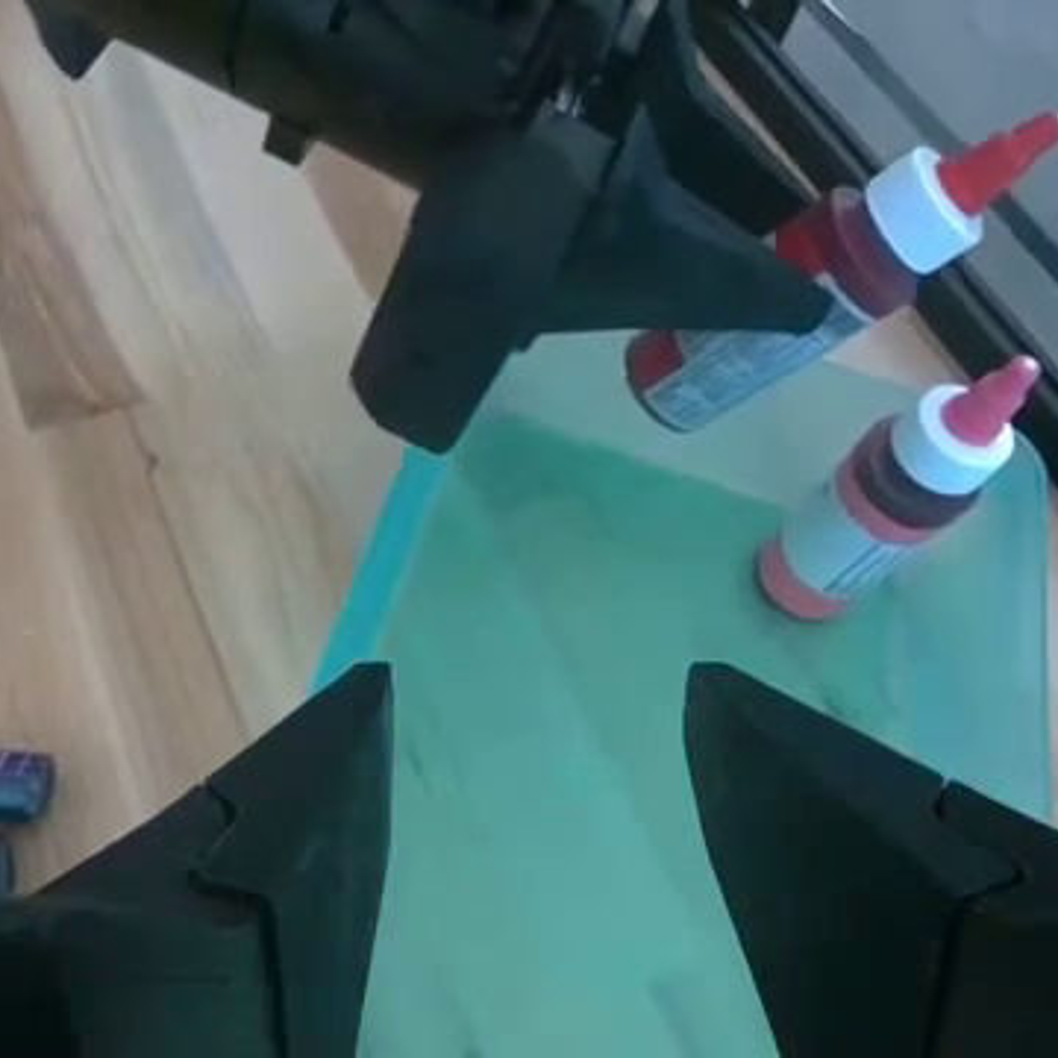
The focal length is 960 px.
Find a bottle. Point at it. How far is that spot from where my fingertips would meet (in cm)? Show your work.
Where the fingertips would meet: pixel (541, 696), depth ≈ 10.9 cm
Bottle: pixel (874, 236), depth ≈ 22.8 cm
Ahead = object depth - fingertip depth = 22.8 - 10.9 = 11.9 cm
Right of the fingertips ≈ 9.2 cm
Down from the fingertips ≈ -9.0 cm
Straight-line distance = sqrt(ahead^2 + right^2 + down^2) = sqrt(11.9^2 + 9.2^2 + (-9.0)^2) = 17.5 cm
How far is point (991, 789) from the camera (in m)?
0.255
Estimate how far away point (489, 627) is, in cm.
30.9
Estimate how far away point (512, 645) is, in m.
0.308
